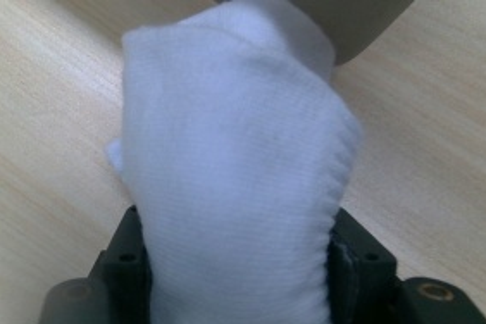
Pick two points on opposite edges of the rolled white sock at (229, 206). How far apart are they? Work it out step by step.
Physical size: about 4.2 cm
Edge pixels: (137, 206), (338, 206)
Apparent size = 338 - 137 = 201 px
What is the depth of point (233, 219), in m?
0.069
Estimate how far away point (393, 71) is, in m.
0.115
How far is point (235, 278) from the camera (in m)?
0.070
